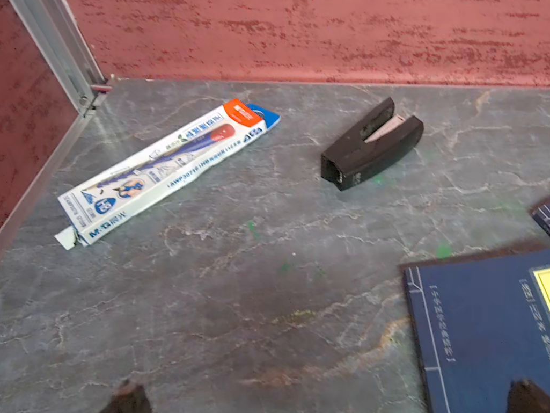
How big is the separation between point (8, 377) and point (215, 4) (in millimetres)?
357

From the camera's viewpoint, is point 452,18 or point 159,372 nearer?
point 159,372

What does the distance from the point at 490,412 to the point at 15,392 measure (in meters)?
0.292

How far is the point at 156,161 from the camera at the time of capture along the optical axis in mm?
349

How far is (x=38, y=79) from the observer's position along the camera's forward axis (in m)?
0.445

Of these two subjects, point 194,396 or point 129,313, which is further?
point 129,313

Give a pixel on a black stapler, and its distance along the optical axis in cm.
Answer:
(370, 143), 31.3 cm

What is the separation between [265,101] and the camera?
0.408 m

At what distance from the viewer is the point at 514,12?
34.6cm

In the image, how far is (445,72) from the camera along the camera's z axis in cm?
41.2

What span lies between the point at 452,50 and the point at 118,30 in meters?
0.392

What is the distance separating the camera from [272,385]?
9.29 inches

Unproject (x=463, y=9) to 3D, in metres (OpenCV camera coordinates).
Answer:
(0.201, -0.196, 0.354)

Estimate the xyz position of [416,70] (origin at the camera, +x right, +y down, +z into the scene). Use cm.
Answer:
(17.4, -15.7, 41.8)

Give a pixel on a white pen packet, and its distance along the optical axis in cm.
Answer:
[169, 167], 34.0 cm

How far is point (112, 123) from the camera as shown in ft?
1.354

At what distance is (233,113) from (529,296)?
29.8 cm

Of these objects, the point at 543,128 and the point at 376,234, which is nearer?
the point at 376,234

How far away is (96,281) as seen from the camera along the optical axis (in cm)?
30.0
